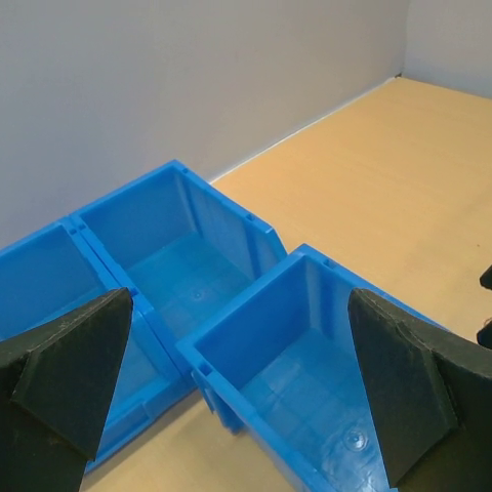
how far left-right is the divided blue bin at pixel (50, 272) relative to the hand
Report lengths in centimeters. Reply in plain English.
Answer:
The lateral shift required before the jaws line up with the divided blue bin at pixel (50, 272) is 23.9 centimeters to the left.
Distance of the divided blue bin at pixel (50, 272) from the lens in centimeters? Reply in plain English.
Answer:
The estimated depth of the divided blue bin at pixel (50, 272) from the camera is 48.0 centimeters.
